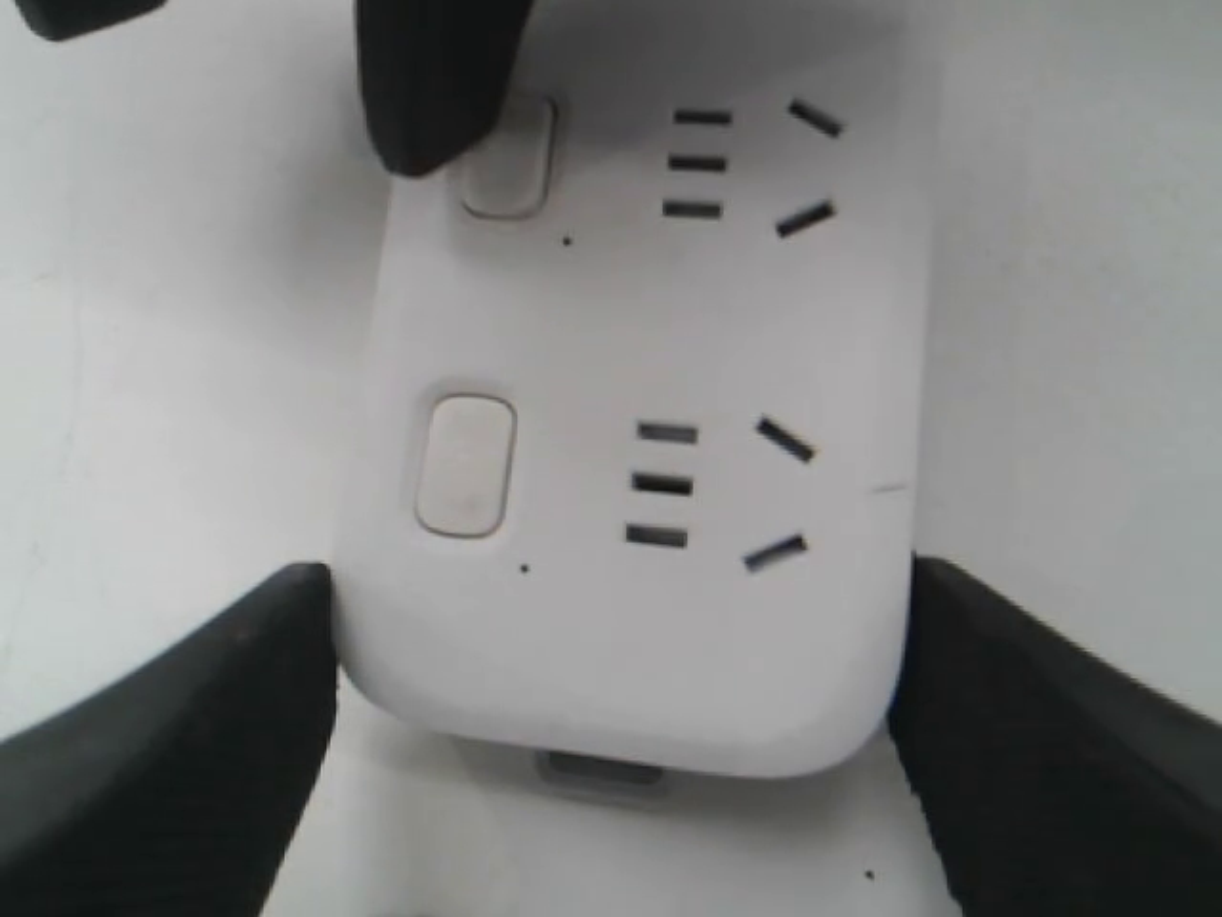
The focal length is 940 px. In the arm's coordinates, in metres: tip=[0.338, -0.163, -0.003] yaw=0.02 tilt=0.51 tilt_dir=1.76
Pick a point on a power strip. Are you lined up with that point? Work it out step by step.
Power strip: pixel (632, 614)
Spot straight below the gripper: (620, 666)
Error right in the picture ≈ 0.003 m
Error up in the picture ≈ 0.007 m
Picture right, in the arm's axes = (cos(yaw), sin(yaw)) = (cos(0.02), sin(0.02)) = (1.000, 0.020)
Picture up, in the arm's axes = (-sin(yaw), cos(yaw)) = (-0.020, 1.000)
Move = error right · picture right + error up · picture up = 0.003 · (1.000, 0.020) + 0.007 · (-0.020, 1.000) = (0.003, 0.007) m
Goal = tip + move = (0.338, -0.163) + (0.003, 0.007) = (0.341, -0.156) m
Length of the move = √(0.003² + 0.007²) = 0.008 m
Lined up (within 0.02 m)? 0.008 < 0.02, so yes
